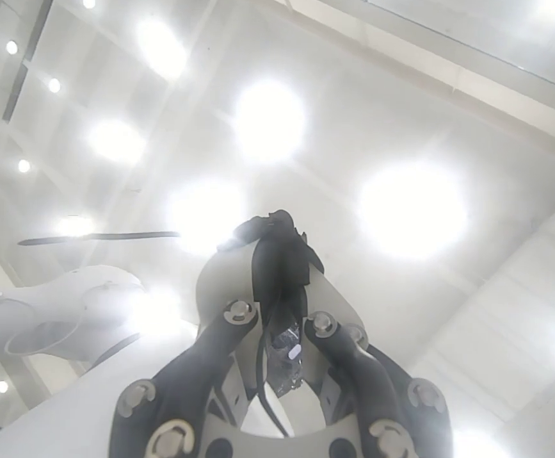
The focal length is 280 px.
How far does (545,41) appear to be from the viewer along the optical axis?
4012mm

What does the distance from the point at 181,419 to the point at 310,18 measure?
6223 mm

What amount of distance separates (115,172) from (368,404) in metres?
6.715

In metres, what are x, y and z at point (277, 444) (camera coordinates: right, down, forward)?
(0.000, 0.048, 0.059)

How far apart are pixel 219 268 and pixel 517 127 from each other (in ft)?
19.546

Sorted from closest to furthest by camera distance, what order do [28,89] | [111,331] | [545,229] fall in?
[111,331] < [545,229] < [28,89]

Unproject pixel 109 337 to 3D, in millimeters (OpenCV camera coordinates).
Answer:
(-245, 160, 414)

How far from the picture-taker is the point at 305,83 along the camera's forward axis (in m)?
5.222

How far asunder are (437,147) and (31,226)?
324.05 inches

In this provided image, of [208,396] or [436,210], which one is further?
[436,210]

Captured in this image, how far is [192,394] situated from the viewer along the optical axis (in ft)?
0.227

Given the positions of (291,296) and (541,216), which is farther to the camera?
(541,216)

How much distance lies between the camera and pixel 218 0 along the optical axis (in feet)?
17.817

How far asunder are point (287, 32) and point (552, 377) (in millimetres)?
6957

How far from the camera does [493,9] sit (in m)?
4.130

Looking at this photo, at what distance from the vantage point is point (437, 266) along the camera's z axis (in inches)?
191.31

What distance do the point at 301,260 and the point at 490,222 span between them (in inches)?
225.42

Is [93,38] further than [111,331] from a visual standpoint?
Yes

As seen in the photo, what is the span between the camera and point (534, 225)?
4413 millimetres

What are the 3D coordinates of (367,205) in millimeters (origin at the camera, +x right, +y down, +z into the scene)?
(1632, -384, 5133)

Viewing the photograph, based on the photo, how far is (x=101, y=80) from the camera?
231.26 inches

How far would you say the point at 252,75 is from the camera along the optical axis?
5427 millimetres

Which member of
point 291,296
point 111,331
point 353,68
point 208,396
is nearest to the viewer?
point 208,396
